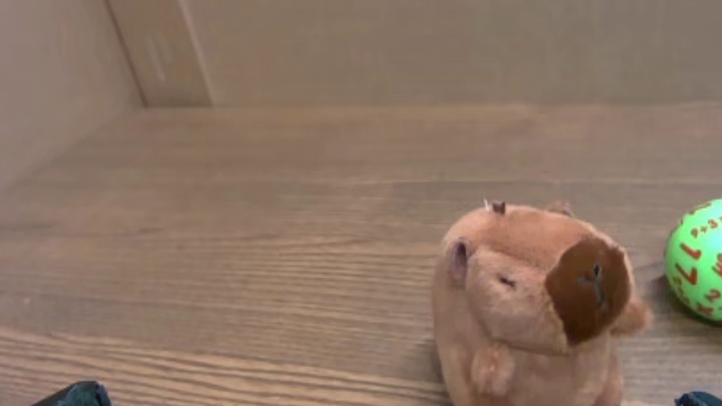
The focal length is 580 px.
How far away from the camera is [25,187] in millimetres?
591

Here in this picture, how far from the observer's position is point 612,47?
53.3 cm

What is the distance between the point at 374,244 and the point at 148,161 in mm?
299

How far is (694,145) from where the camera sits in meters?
0.464

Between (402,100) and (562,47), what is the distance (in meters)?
0.174

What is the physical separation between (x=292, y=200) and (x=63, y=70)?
0.343m

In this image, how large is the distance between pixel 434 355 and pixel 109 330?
21.2cm

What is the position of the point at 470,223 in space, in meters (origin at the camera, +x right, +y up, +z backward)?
(0.047, -0.009, -0.247)

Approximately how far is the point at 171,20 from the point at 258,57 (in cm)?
10.8

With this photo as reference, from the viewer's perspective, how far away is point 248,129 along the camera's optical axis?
0.635 meters

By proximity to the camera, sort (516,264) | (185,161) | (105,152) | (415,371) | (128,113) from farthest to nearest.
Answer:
(128,113)
(105,152)
(185,161)
(415,371)
(516,264)

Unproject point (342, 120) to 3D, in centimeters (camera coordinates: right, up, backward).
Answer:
(-1.9, 8.8, -61.6)

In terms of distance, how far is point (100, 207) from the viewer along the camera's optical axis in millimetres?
529

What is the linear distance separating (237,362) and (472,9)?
1.296ft

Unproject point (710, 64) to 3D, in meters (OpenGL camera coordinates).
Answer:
(0.324, 0.128, -0.515)

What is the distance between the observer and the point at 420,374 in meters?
0.307

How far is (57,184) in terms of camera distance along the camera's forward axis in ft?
1.916

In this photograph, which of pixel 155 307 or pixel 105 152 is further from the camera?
pixel 105 152

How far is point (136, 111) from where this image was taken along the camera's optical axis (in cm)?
73.9

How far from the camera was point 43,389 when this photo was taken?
343mm

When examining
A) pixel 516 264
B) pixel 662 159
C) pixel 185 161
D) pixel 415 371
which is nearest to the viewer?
pixel 516 264

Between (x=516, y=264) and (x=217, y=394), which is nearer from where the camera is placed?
(x=516, y=264)
